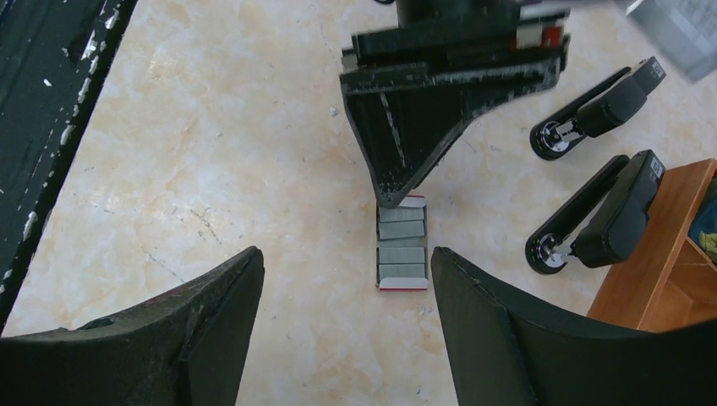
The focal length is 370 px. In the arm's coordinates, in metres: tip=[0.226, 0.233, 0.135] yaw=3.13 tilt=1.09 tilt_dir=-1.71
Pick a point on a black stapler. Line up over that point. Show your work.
Black stapler: at (610, 202)
Spot straight below the gripper: (308, 267)
Error right in the image ≈ 0.227 m
Error up in the image ≈ 0.052 m
Image right, in the arm's axes = (cos(yaw), sin(yaw)) = (cos(3.13), sin(3.13)) = (-1.000, 0.012)
Image up, in the arm's axes = (-sin(yaw), cos(yaw)) = (-0.012, -1.000)
Move = error right * image right + error up * image up = 0.227 * (-1.000, 0.012) + 0.052 * (-0.012, -1.000) = (-0.228, -0.049) m
New position = tip + move = (0.226, 0.233) + (-0.228, -0.049) = (-0.002, 0.184) m
Length of the move = sqrt((-0.228)^2 + (-0.049)^2) = 0.233 m
Lined up before the move (within 0.02 m)? 0.233 >= 0.02, so no
